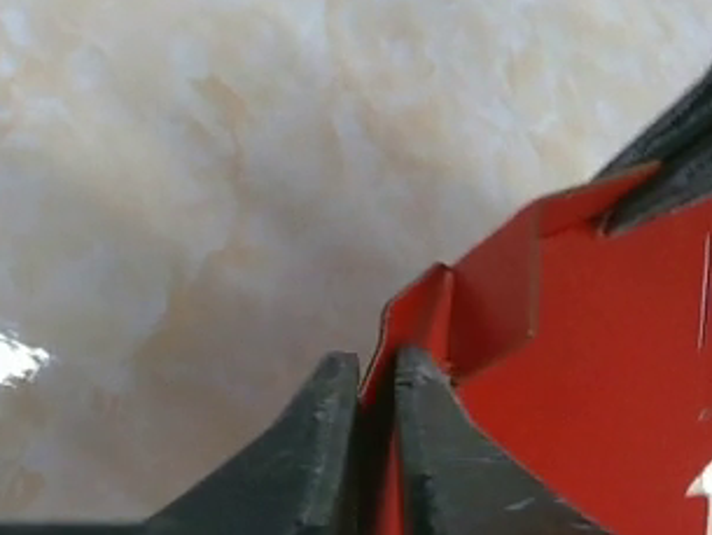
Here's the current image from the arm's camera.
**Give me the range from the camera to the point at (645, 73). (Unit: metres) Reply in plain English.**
The point at (645, 73) has a depth from the camera of 0.453 m.

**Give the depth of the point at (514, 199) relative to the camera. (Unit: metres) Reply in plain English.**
Looking through the camera, the point at (514, 199) is about 0.364 m away.

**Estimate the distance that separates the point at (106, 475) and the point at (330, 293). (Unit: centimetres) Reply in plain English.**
The estimated distance from the point at (330, 293) to the point at (106, 475) is 9.4 cm.

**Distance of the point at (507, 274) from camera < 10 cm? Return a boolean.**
false

